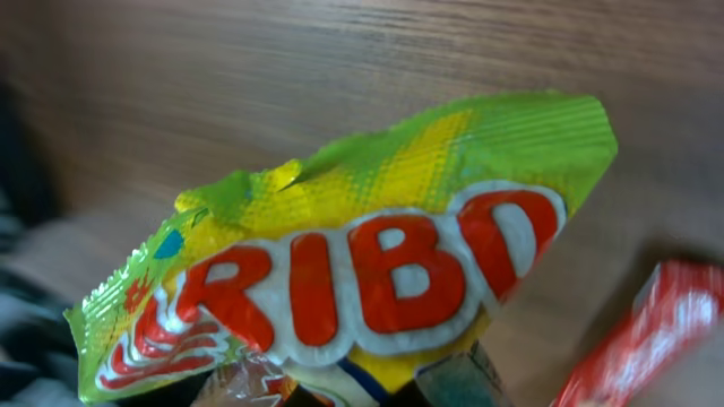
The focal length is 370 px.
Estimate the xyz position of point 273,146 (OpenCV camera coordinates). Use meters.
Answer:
(-0.052, -0.034, 0.225)

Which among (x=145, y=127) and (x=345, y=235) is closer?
(x=345, y=235)

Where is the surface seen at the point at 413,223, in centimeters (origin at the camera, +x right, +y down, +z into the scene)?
(1.1, 0.4, 7.1)

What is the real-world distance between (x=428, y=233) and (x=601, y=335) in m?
0.175

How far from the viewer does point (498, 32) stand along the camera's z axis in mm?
148

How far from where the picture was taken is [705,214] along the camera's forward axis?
144 mm

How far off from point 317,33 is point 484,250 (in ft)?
0.503

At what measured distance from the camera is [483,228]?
0.224ft

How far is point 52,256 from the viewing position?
456 millimetres

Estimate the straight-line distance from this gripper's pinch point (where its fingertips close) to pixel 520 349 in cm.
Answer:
16.0

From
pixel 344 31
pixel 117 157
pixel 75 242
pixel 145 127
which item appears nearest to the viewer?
pixel 344 31

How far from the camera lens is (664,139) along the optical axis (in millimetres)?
139

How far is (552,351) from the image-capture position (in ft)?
0.668

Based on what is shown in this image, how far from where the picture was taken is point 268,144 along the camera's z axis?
0.740 ft

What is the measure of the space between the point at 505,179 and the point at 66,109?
1.194 ft

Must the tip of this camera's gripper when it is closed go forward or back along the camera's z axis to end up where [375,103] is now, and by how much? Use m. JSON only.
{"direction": "forward", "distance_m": 0.089}

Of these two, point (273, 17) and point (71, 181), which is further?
point (71, 181)

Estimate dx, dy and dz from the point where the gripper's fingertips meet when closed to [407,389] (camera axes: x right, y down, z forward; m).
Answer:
(0.008, -0.004, -0.035)

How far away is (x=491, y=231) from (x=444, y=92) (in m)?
0.115

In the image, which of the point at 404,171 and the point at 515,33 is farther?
the point at 515,33

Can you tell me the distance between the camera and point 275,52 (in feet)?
0.642

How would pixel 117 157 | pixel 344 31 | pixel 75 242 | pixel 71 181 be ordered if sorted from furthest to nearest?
pixel 75 242 > pixel 71 181 > pixel 117 157 > pixel 344 31

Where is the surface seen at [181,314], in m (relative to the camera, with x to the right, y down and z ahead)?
(-0.034, 0.022, 0.070)

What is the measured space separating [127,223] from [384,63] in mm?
296

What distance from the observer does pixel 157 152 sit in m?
0.275

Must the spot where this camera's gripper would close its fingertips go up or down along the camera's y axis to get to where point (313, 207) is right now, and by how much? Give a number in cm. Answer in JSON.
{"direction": "up", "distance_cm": 3.4}
